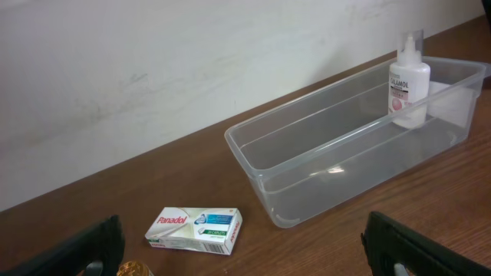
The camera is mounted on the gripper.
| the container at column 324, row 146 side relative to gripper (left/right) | right |
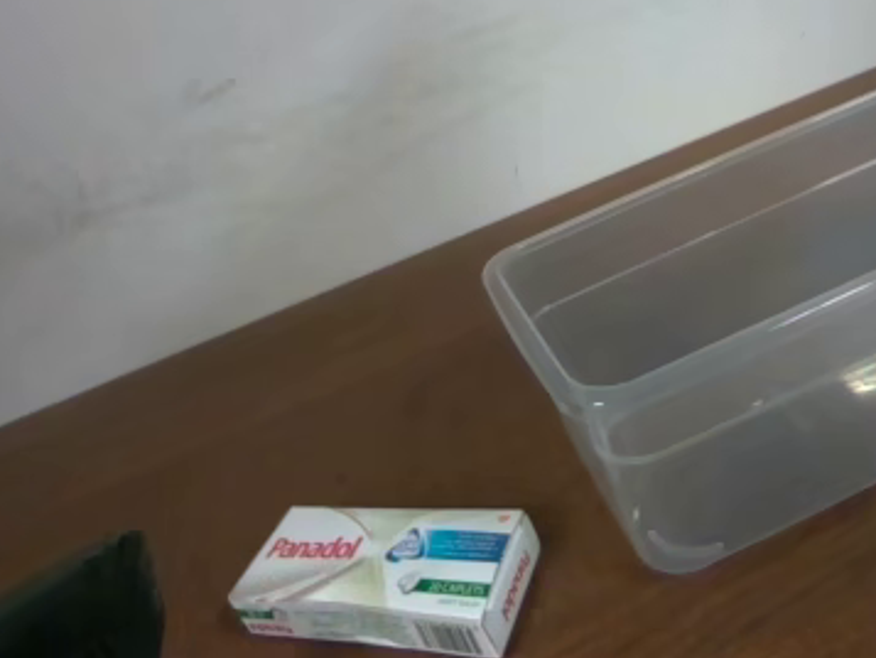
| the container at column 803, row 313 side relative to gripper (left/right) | right |
